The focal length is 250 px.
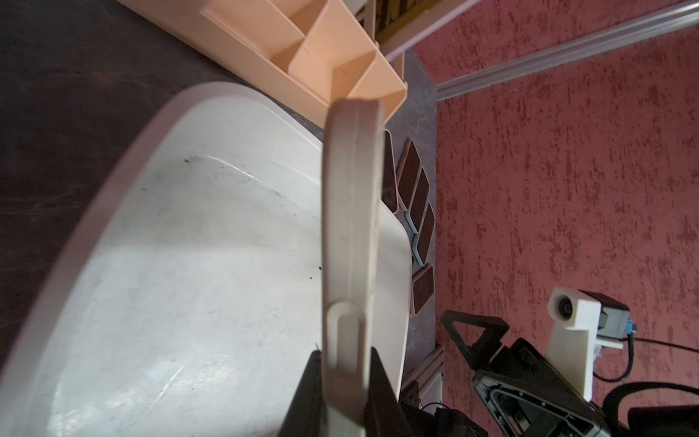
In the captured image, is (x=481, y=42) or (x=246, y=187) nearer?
(x=246, y=187)

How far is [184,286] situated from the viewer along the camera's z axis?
0.203 m

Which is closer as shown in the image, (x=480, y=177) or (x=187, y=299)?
(x=187, y=299)

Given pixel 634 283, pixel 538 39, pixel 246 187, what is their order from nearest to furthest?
1. pixel 246 187
2. pixel 634 283
3. pixel 538 39

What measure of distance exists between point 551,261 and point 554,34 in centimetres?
51.1

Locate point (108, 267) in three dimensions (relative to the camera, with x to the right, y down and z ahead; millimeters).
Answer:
(-161, 31, 166)

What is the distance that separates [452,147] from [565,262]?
402 millimetres

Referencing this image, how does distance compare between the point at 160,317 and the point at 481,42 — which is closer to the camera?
the point at 160,317

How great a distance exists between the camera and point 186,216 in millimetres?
205

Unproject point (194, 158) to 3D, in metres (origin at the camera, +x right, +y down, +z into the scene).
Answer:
(-0.130, -0.047, 0.210)

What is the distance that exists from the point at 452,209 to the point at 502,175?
0.157 m

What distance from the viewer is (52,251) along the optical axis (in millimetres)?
147

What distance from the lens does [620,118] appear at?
58.4cm

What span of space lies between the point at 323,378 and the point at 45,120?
0.211 metres

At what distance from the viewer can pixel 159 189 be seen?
0.623 ft

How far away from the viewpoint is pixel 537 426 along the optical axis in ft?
0.682

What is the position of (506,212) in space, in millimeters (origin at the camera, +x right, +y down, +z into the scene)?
(424, -15, 696)

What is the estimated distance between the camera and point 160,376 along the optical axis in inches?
7.43

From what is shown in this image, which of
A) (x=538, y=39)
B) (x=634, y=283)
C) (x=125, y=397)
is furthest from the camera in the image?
(x=538, y=39)

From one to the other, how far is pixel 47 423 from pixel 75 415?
0.012 meters

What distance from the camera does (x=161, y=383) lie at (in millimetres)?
189

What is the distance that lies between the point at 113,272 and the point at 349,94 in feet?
0.876

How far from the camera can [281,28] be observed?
22.0 cm
